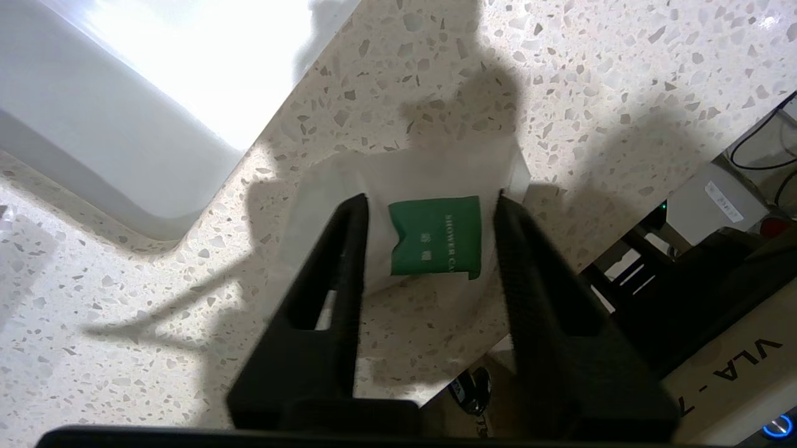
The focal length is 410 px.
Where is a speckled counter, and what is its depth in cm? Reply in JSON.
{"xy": [560, 74], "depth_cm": 13.0}
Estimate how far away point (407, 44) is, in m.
0.125
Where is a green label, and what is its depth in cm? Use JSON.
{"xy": [436, 236], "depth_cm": 12.6}
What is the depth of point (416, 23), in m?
0.123
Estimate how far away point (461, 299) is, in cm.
16.5
